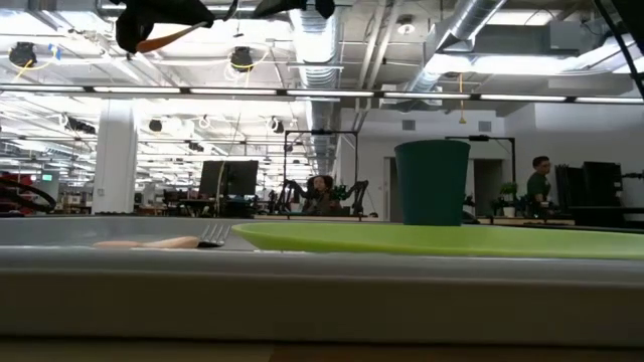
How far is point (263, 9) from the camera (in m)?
0.448
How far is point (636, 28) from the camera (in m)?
0.380
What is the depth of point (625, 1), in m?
0.377
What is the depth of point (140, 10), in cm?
38.0
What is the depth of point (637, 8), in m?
0.370
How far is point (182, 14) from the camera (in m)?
0.384
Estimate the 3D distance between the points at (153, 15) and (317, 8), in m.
0.201
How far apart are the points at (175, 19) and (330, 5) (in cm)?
19.6
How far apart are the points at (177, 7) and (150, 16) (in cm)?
3.5
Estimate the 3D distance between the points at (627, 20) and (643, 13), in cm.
1.7
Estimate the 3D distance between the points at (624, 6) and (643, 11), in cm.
2.1
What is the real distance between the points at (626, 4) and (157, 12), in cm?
53.7
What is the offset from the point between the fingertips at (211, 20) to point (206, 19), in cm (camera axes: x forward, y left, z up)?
-0.8, 0.3, -0.3
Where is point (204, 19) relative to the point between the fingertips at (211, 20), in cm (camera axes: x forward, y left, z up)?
-0.8, 0.6, -0.3
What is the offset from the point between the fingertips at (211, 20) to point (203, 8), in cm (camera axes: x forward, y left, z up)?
-1.0, 0.6, 1.0
